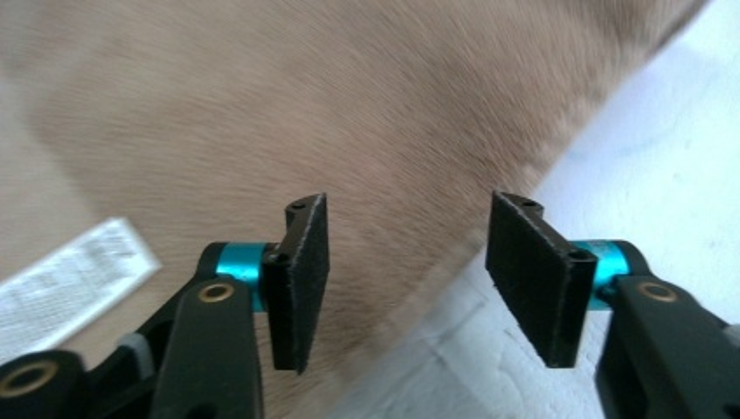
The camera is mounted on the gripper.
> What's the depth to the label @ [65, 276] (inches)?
about 5.0 in
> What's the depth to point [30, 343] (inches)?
about 4.6 in
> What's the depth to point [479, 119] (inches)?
about 5.6 in
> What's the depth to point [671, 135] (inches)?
about 5.5 in
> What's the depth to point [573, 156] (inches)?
about 5.5 in
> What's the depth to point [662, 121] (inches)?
about 5.7 in
